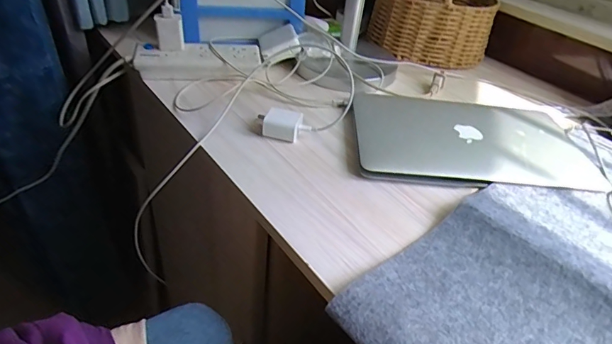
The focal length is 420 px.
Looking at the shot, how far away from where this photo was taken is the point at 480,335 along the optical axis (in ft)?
1.11

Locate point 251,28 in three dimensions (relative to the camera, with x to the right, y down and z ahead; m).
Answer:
(-0.095, -0.251, 0.734)

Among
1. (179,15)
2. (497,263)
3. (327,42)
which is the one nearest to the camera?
(497,263)

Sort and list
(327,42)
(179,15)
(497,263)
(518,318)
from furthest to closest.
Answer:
(327,42)
(179,15)
(497,263)
(518,318)

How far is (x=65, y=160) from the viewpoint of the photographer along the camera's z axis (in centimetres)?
81.5

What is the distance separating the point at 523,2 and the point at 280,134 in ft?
1.90

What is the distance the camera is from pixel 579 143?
1.883 feet

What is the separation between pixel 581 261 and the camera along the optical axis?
393mm

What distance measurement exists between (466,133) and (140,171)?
707mm

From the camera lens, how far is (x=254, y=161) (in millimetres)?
534

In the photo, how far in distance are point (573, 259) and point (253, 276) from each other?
0.36 m

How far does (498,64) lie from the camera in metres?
0.82

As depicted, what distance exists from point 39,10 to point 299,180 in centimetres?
69.4

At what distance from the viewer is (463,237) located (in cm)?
42.3

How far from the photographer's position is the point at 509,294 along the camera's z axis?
0.38m

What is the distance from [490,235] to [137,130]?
685 mm

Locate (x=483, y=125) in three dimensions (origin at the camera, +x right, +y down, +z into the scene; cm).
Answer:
(24.2, -6.3, 57.6)

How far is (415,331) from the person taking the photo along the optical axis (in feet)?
1.07

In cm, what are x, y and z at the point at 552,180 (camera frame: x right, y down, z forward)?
(29.8, 1.0, 50.9)

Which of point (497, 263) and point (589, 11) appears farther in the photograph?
point (589, 11)

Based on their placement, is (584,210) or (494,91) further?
(494,91)

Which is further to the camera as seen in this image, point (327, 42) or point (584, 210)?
point (327, 42)

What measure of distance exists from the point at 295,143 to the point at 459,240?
236 mm
